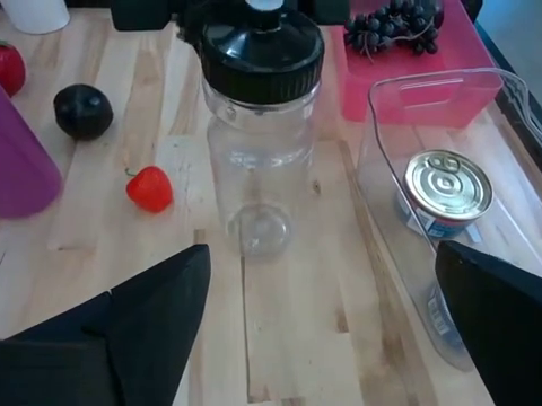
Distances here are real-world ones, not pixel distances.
point-to-point distance pixel (512,141)–pixel (508,239) = 0.154 meters
point-to-point distance pixel (417,100)–pixel (86,33) = 0.472 meters
point-to-point distance pixel (116,45)–pixel (241,38) = 0.392 meters
